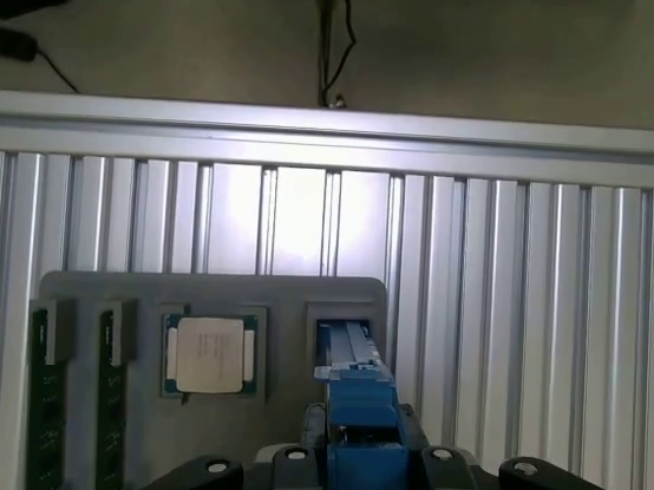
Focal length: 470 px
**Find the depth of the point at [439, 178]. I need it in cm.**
28.9

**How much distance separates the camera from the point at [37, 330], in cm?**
24.6

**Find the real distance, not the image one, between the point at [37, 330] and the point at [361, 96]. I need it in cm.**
98.4

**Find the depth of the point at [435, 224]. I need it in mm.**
287

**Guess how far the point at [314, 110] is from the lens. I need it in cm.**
28.5

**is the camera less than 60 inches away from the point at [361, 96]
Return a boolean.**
true

